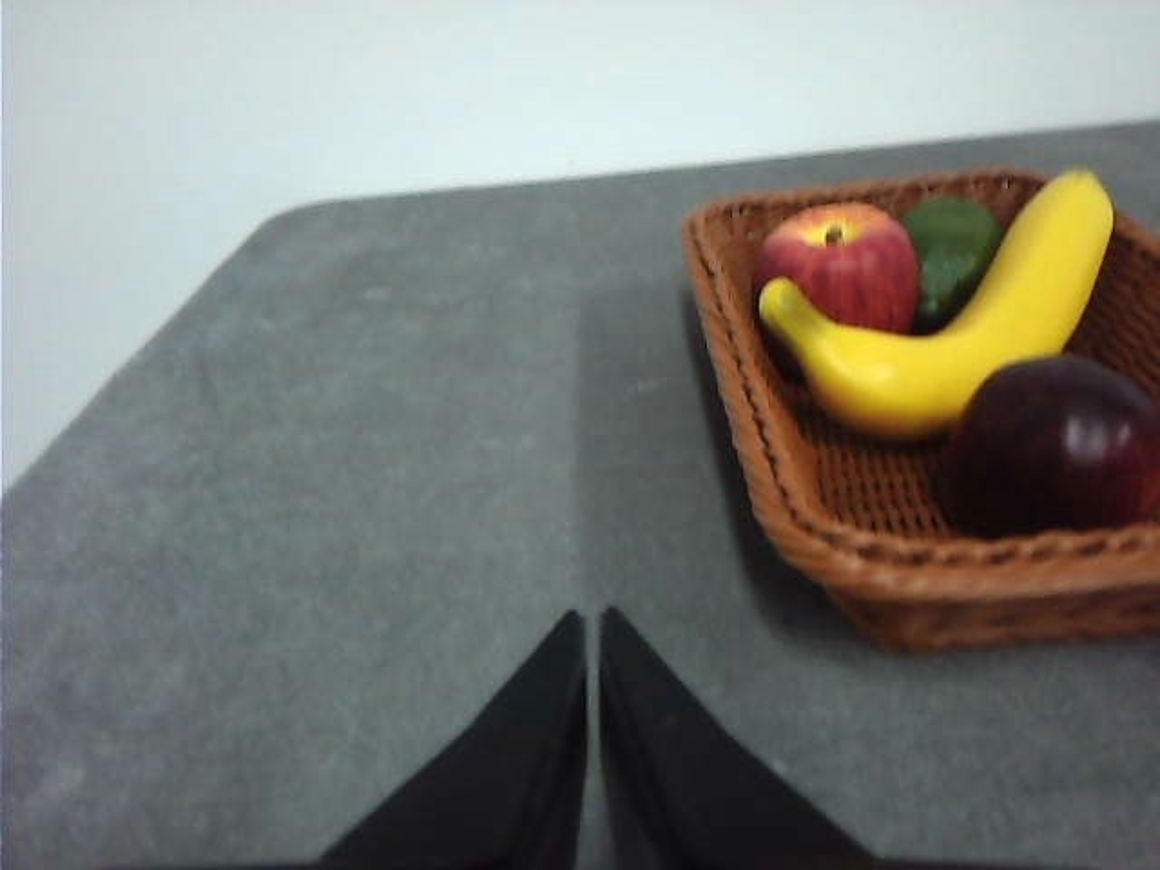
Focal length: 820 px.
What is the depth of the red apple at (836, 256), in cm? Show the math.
True size ~ 6.4 cm
Endpoints: (770, 234), (918, 284)
Size in the image = sqrt((918 - 770)**2 + (284 - 234)**2) = 156 px
Distance = focal length * true size / size in the image = 820 * 6.4 / 156 = 33.6 cm
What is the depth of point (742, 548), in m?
0.301
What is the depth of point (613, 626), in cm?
11.3
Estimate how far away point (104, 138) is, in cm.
67.1
